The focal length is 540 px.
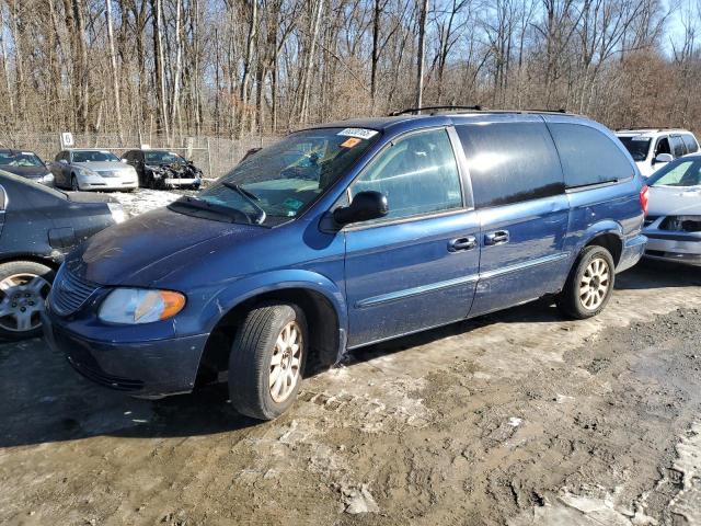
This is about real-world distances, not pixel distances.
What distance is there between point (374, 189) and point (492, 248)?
1135 mm

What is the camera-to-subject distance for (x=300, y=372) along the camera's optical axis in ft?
11.3

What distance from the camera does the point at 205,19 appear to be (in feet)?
108

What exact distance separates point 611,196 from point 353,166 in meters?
2.88

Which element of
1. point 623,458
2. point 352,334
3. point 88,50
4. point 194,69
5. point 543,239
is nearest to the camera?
point 623,458

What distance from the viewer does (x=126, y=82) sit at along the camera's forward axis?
2925 cm

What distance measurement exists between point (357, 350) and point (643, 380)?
2163mm

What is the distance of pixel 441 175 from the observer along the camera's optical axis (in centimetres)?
391

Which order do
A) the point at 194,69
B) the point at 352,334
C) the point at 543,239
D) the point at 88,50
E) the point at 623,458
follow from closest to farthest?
the point at 623,458
the point at 352,334
the point at 543,239
the point at 88,50
the point at 194,69

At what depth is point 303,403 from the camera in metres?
3.54

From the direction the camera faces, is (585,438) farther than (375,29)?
No

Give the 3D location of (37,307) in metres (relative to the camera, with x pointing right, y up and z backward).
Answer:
(-2.66, -0.38, -4.56)

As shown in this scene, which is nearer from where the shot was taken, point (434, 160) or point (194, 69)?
point (434, 160)

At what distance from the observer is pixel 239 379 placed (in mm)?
3039

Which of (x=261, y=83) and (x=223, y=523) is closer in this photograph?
(x=223, y=523)

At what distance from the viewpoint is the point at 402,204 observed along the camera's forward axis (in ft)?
12.2

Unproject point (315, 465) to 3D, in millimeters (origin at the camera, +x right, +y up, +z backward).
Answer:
(-187, -1095, -2902)

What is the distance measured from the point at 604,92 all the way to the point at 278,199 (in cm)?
4622

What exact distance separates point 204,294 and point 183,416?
0.95 meters

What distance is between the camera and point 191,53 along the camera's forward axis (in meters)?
33.8

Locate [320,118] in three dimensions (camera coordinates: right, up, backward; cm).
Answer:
(-167, 798, -2967)

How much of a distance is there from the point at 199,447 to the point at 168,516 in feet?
1.86

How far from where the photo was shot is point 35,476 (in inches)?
110
